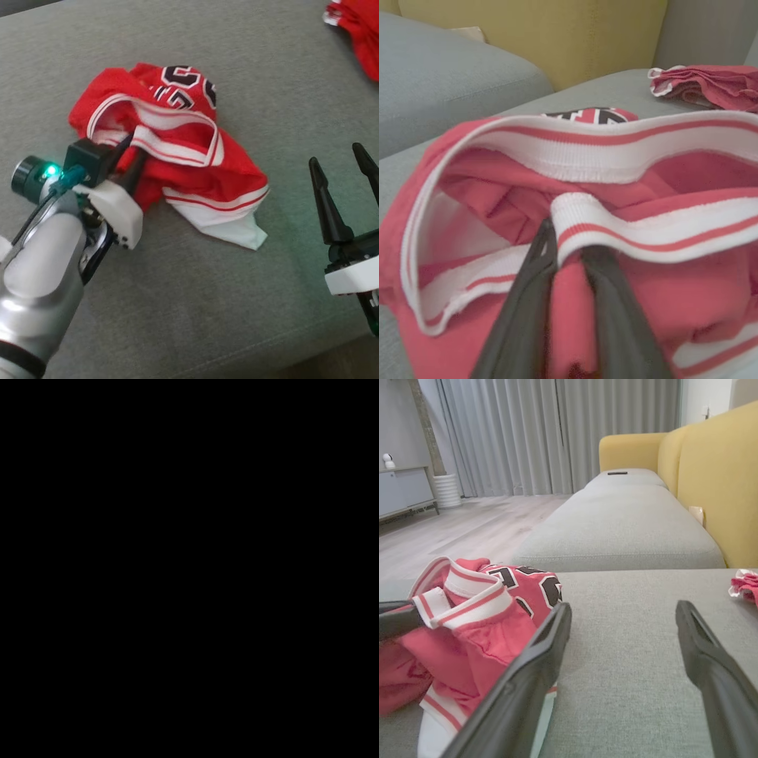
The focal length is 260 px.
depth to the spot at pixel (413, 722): 21 centimeters
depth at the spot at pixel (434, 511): 335 centimeters
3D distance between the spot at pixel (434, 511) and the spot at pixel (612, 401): 252 centimeters
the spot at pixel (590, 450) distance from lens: 359 centimeters
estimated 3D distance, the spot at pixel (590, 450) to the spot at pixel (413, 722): 380 centimeters
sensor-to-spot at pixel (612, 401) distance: 330 centimeters
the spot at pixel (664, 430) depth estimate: 328 centimeters
